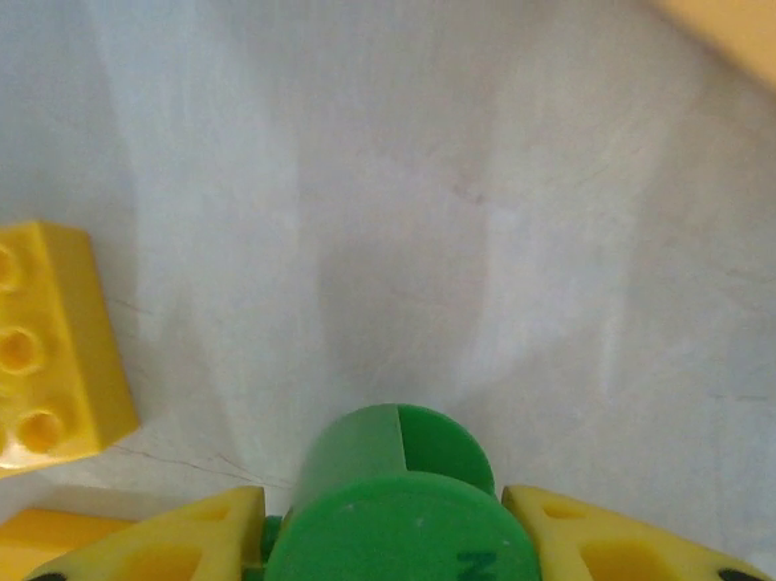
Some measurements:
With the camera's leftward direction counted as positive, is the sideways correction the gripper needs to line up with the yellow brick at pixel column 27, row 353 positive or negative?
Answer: positive
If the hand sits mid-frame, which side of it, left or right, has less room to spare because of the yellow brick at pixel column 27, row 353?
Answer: left
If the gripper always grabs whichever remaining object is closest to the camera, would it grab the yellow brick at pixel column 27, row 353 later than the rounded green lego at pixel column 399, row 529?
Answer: yes
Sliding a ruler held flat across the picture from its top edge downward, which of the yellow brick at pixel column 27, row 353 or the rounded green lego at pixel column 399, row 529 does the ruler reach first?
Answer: the yellow brick
